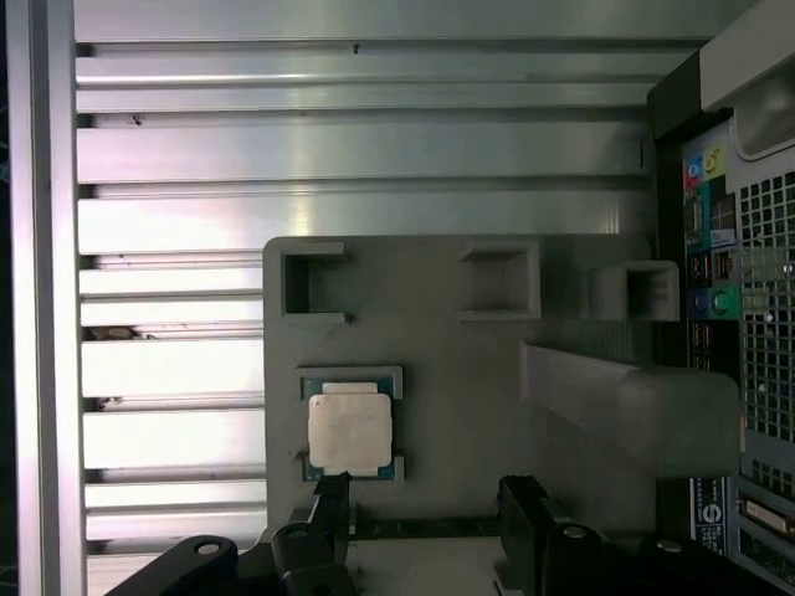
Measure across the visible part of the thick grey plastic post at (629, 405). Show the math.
Physical span ≈ 2.6 cm
Edge pixels: (622, 453), (635, 365)
Apparent span = √((635 − 622)² + (453 − 365)²) = 89 px
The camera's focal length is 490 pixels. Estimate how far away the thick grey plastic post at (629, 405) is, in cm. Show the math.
Depth = focal length × physical span ÷ apparent span = 490 × 2.6 ÷ 89 = 14.3 cm
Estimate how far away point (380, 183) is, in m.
0.28
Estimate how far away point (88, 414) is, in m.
0.27
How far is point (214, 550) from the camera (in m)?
0.10
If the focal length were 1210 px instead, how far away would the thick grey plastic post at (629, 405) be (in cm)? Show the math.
Depth = focal length × physical span ÷ apparent span = 1210 × 2.6 ÷ 89 = 35.3 cm
